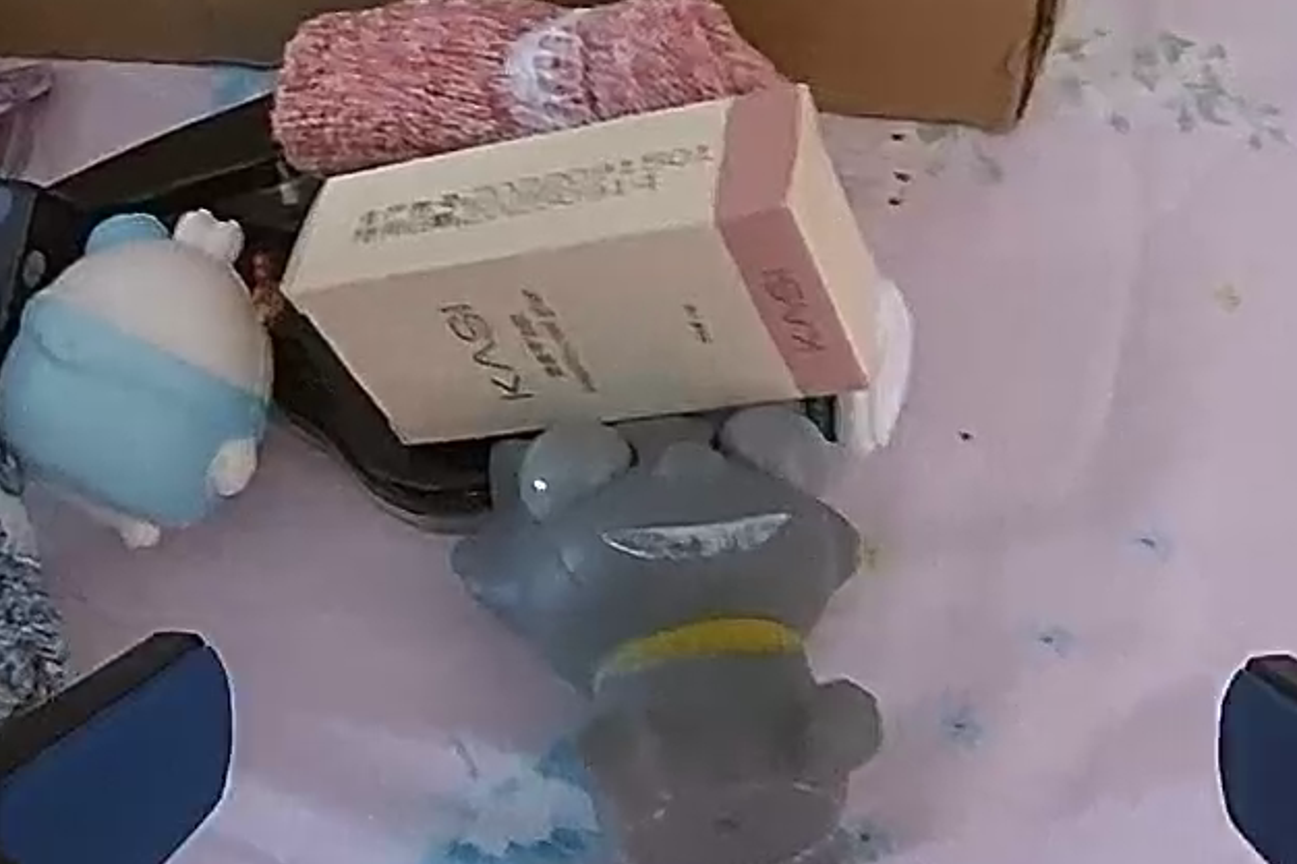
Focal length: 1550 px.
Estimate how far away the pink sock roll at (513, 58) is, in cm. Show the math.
Real size ≈ 7.5 cm
Edges: (273, 106), (730, 15)
Size in pixels = √((730 - 273)² + (106 - 15)²) = 466 px
Depth = focal length × real size / size in pixels = 1550 × 7.5 / 466 = 24.9 cm
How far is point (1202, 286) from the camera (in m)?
0.273
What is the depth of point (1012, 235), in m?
0.283
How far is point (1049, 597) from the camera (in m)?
0.239
